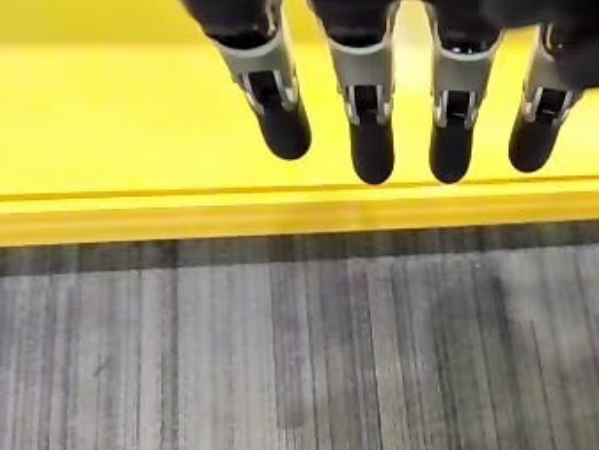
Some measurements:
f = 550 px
Prompt: How far is pixel <245, 291> from me, looking through this camera? (in m)
Response: 0.628

Prompt: Would pixel <442, 279> be more than 0.95 meters from the camera in this shot?
Response: no

Prompt: Which one's nearer, pixel <46, 199> or pixel <530, 346>?
Response: pixel <46, 199>

Prompt: How far away from the viewer does pixel <585, 77> sit? (in m)
Response: 0.083

Prompt: For this image, determine the depth of pixel <491, 7>. (in m)
Response: 0.078

Prompt: depth from camera for pixel <337, 39>
(in m)
Response: 0.142

